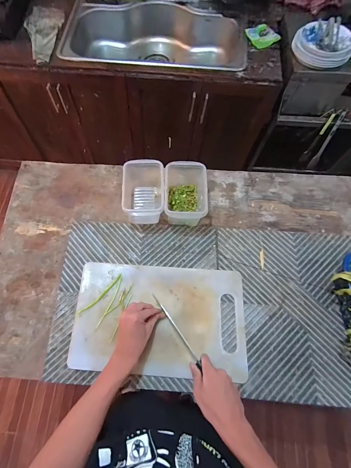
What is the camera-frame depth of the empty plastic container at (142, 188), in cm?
68.4
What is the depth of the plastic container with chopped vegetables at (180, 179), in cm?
67.2
